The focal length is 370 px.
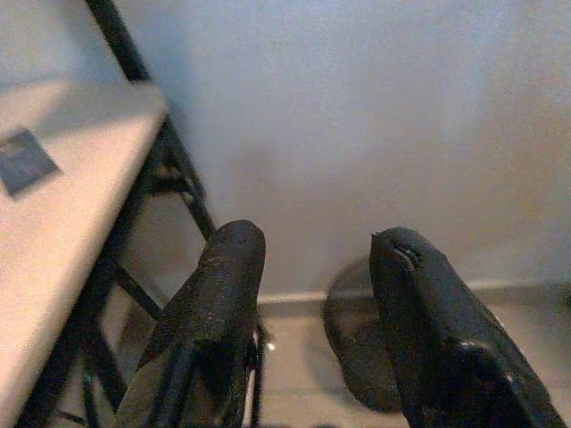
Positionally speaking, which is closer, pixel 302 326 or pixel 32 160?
pixel 32 160

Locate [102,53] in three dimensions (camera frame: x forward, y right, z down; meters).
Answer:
(0.409, -0.210, -0.182)

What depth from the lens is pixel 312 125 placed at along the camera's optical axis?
1.678 ft

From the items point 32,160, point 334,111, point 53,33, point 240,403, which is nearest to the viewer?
point 240,403

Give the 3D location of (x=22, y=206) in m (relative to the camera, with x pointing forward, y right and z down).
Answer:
(0.272, -0.199, -0.005)

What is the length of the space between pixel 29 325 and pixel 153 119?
8.71 inches

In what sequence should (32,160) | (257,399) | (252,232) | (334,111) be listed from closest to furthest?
(252,232) < (32,160) < (334,111) < (257,399)

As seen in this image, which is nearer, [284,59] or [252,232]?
[252,232]

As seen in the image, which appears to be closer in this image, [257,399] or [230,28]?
[230,28]

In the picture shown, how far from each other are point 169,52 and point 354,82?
22.9cm

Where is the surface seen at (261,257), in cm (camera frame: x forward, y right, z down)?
(9.1, -0.6, 1.1)

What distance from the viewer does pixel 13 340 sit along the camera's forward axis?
200 millimetres

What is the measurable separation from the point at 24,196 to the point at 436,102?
0.47 m

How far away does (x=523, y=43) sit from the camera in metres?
0.43

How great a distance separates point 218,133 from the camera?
1.695ft

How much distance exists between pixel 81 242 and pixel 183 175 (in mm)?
250

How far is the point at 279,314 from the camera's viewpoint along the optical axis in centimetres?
91.3

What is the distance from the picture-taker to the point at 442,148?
1.786 feet

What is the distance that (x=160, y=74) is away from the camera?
447 mm

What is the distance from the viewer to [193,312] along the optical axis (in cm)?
6.3

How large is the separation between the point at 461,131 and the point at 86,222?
0.49 meters

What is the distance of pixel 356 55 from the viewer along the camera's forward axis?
0.44m

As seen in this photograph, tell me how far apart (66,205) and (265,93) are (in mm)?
288
